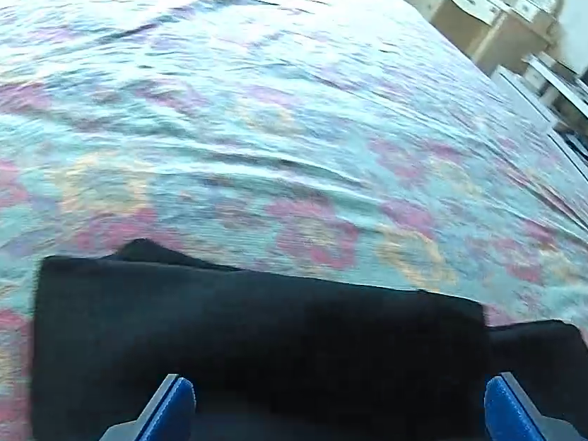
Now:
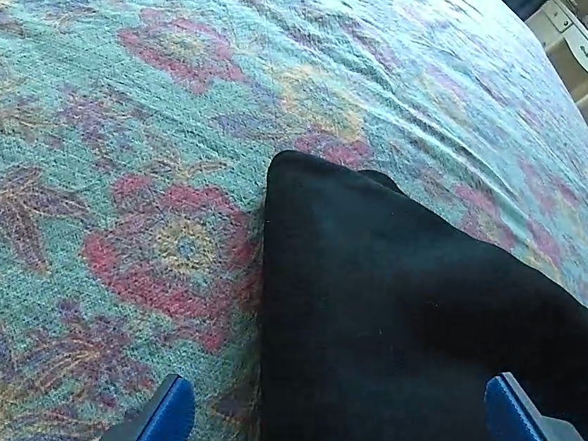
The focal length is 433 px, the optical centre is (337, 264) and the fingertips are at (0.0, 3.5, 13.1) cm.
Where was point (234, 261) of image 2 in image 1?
[27, 367]
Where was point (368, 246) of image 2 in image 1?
[107, 323]
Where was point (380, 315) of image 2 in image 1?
[131, 382]
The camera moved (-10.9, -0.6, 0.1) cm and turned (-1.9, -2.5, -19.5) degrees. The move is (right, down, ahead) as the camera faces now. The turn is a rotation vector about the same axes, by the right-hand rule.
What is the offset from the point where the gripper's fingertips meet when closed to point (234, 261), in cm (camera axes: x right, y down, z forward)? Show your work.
Same point in image 1: (27, 367)
Lens distortion: too large to triangulate
Depth by eye ~ 17.4 cm
Right of the camera = (x - centre x) * depth / focal length = (234 - 337) * 17.4 / 433 = -4.1 cm
Down from the camera = (y - centre y) * depth / focal length = (261 - 264) * 17.4 / 433 = -0.1 cm
From the fingertips = (right, down, depth) - fingertips = (-4.1, -0.1, 17.4) - (0.0, 3.5, 13.1) = (-4.1, -3.6, 4.3) cm
Between the fingers? no
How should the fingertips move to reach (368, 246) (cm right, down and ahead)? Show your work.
Same point in image 1: (107, 323)
Lens distortion: too large to triangulate
Depth by eye ~ 20.3 cm
Right of the camera = (x - centre x) * depth / focal length = (368 - 337) * 20.3 / 433 = 1.5 cm
Down from the camera = (y - centre y) * depth / focal length = (246 - 264) * 20.3 / 433 = -0.8 cm
From the fingertips = (right, down, depth) - fingertips = (1.5, -0.8, 20.3) - (0.0, 3.5, 13.1) = (1.5, -4.3, 7.2) cm
Between the fingers? no
